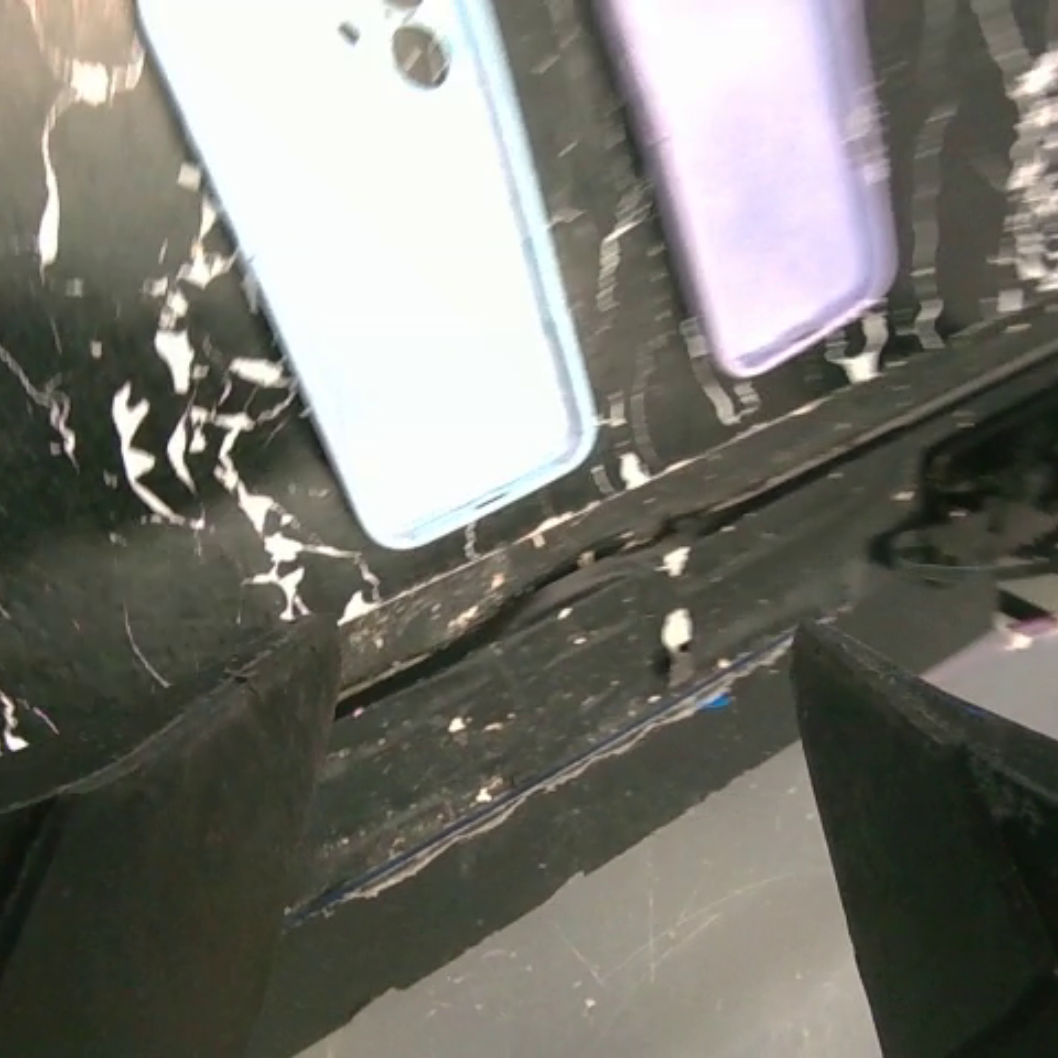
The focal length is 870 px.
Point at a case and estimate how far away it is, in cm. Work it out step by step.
Pixel: (360, 265)
Edge pixels: (257, 283), (532, 164)
Size in pixels = sqrt((532 - 257)**2 + (283 - 164)**2) = 300 px
Physical size ~ 8.1 cm
Distance from the camera = focal length * physical size / size in pixels = 870 * 8.1 / 300 = 23.5 cm
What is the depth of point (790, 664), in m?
0.361
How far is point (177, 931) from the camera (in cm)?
9.2
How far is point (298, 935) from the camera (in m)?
0.287
